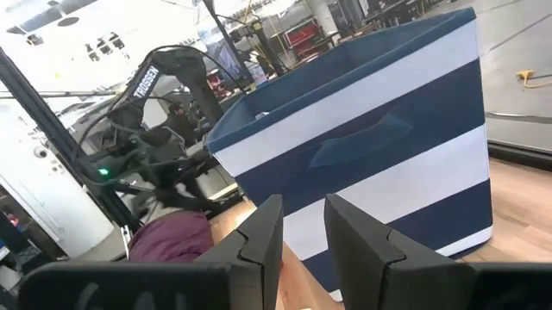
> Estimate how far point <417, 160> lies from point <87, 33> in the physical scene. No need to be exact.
471 cm
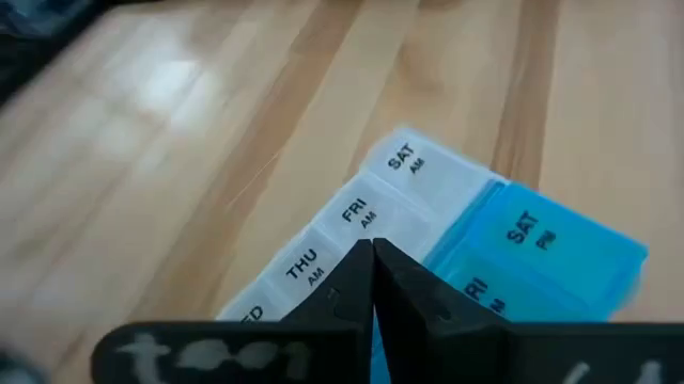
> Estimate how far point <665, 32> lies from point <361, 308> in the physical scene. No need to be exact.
20 cm
